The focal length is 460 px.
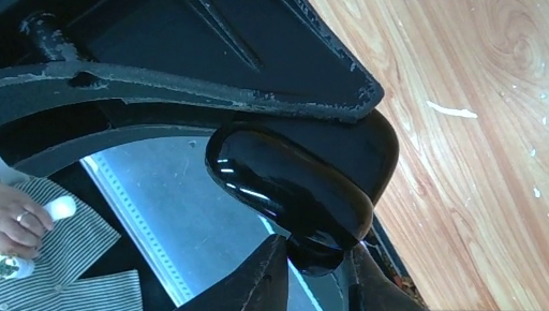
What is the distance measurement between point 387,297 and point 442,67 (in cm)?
21.6

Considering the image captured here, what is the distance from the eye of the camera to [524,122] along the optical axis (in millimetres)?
246

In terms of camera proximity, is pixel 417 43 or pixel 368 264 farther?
pixel 417 43

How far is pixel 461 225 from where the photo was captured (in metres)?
0.31

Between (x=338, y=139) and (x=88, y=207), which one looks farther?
(x=88, y=207)

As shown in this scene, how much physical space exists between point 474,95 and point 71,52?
219mm

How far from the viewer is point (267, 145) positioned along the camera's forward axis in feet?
0.42

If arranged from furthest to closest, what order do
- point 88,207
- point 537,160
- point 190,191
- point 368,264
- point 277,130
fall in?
point 88,207
point 190,191
point 537,160
point 277,130
point 368,264

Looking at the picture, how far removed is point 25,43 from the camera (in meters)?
0.13

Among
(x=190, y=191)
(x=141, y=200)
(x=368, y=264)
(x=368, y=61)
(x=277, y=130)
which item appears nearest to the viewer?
(x=368, y=264)

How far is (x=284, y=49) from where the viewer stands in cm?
13.8

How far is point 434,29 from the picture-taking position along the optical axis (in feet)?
0.87

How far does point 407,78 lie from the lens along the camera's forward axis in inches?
11.54

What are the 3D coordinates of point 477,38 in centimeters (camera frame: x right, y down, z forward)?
(11.3, -6.5, 24.8)

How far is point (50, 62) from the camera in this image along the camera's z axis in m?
0.12

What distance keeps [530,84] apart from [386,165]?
15.0 cm

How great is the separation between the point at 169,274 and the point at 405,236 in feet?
1.84

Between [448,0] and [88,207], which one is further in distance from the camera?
[88,207]

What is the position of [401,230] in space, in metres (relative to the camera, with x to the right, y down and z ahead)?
(0.102, 0.060, 0.356)

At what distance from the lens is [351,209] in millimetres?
125

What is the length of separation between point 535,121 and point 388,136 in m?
0.15

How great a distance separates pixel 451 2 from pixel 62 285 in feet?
3.11

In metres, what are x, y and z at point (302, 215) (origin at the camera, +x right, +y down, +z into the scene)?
(0.008, 0.016, 0.126)
